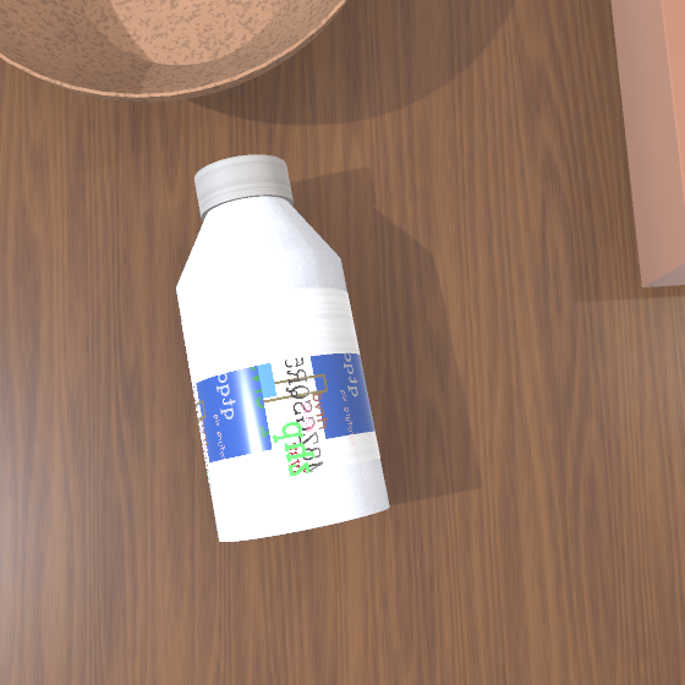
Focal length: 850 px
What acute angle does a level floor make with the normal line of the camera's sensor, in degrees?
82 deg

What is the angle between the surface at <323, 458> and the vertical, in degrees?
68 deg

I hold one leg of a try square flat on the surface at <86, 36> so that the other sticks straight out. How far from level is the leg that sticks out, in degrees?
43 deg

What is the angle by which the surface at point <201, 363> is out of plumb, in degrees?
38 deg

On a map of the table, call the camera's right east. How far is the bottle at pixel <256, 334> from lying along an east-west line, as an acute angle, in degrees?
79 deg

